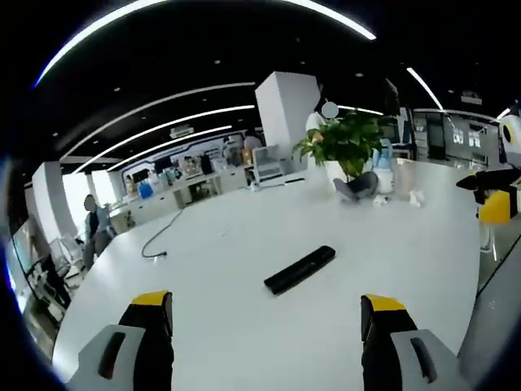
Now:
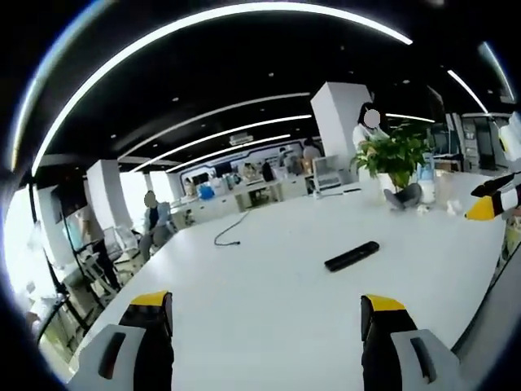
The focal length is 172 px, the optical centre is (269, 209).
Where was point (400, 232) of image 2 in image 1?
[359, 229]
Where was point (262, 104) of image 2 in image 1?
[205, 94]
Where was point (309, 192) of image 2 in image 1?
[248, 184]
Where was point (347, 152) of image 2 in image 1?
[289, 141]
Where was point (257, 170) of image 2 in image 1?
[197, 163]
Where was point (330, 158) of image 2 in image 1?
[272, 148]
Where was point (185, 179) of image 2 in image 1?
[126, 177]
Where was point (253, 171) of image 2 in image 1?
[193, 164]
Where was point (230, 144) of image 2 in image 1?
[171, 137]
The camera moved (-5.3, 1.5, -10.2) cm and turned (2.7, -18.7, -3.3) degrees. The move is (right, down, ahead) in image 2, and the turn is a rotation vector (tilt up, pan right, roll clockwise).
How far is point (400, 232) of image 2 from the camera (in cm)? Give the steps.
Same point in image 1: (359, 229)
Lens distortion: too large to triangulate
Estimated depth ≈ 38.6 cm
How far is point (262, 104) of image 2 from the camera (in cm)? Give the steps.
Same point in image 1: (205, 94)
Lens distortion: too large to triangulate
Estimated depth ≈ 353.1 cm
